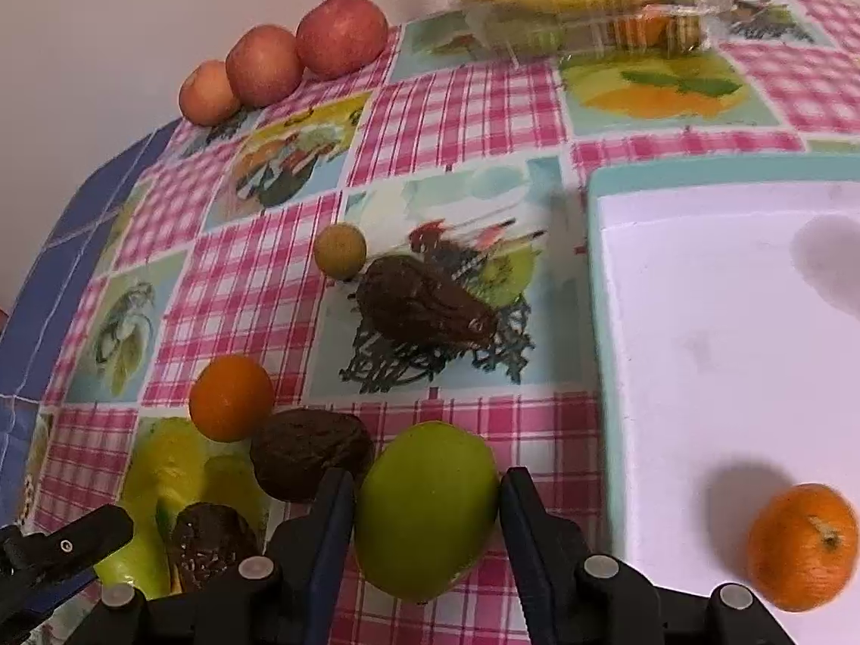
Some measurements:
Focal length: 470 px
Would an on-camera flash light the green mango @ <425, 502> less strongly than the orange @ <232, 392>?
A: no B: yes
A
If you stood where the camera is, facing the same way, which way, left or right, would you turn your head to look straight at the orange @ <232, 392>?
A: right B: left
B
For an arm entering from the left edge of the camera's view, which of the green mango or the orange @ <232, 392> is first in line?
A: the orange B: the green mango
A
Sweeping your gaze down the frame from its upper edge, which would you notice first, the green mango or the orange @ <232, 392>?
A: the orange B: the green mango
A
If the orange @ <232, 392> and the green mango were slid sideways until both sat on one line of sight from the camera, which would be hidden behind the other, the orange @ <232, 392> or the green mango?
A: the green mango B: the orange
B
